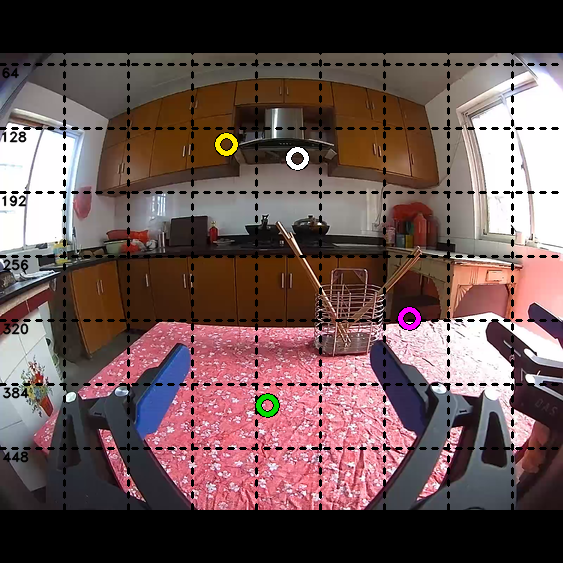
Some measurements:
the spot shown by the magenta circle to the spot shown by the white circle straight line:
1607 mm.
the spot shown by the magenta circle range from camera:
1167 mm.
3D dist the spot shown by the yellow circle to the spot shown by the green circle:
1860 mm.
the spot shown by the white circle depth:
1747 mm.
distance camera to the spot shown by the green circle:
277 mm.
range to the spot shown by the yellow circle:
1512 mm.
